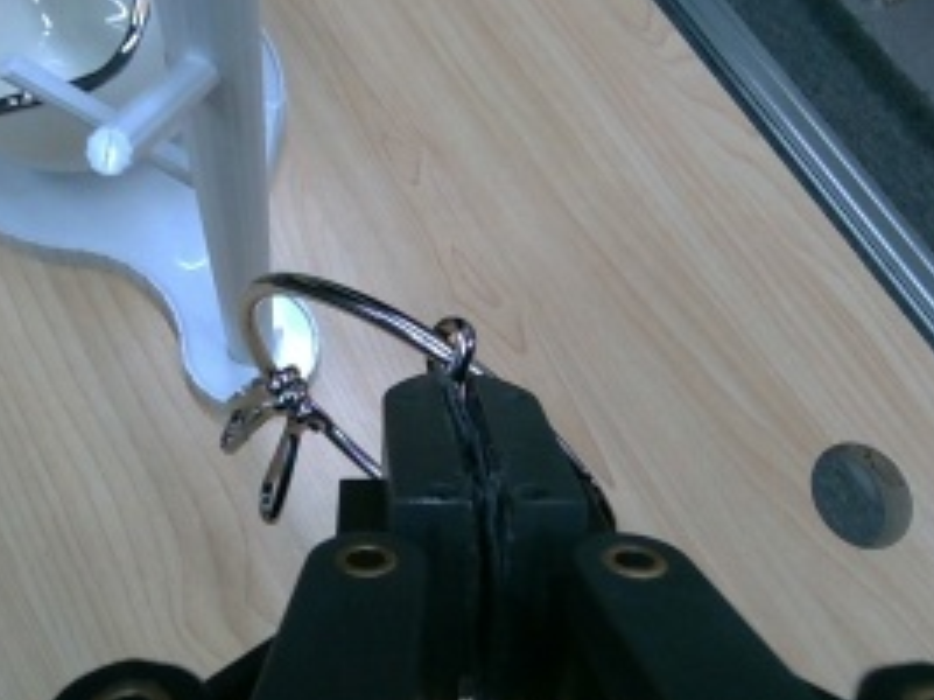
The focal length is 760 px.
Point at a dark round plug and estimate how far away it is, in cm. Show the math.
Position in the image: (858, 495)
Opposite edges: (862, 446), (862, 547)
Apparent size = 547 - 446 = 101 px
Real size: about 4.8 cm
Depth = focal length * real size / apparent size = 760 * 4.8 / 101 = 36.1 cm
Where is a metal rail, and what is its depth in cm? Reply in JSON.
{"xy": [869, 229], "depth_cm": 116.8}
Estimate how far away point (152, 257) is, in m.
0.33
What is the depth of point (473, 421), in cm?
10.1
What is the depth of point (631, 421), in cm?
34.7
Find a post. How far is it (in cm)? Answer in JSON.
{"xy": [225, 124], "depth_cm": 16.8}
